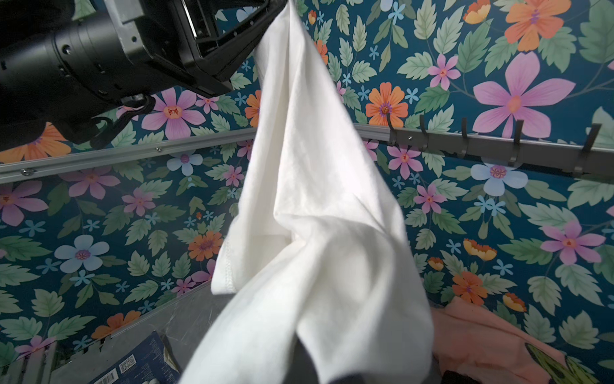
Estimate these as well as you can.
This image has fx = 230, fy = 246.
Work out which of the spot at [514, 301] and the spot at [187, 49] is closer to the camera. The spot at [187, 49]
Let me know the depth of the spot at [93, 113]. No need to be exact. 186 mm
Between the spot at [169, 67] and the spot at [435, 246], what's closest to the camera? The spot at [169, 67]
